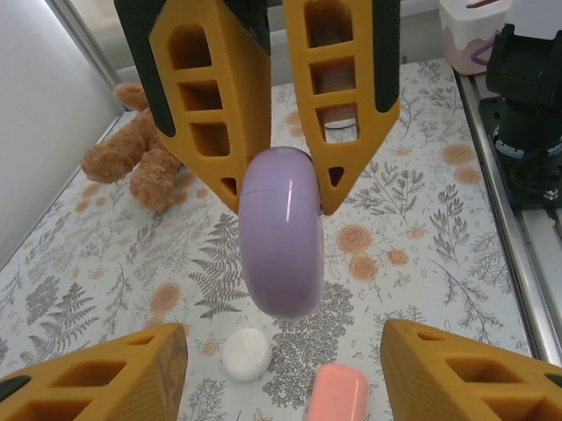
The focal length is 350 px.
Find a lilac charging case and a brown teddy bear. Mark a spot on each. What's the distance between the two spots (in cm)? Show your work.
Lilac charging case: at (279, 212), depth ≈ 8.2 cm
Brown teddy bear: at (111, 158), depth ≈ 50.4 cm
Difference in the image plane ≈ 25.5 cm
Depth difference = 50.4 − 8.2 = 42.2 cm
Distance = √(difference in the image plane² + depth difference²) = √(25.5² + 42.2²) = 49.3 cm
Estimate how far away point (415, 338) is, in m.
0.076
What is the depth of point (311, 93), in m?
0.087
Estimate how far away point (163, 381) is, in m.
0.076
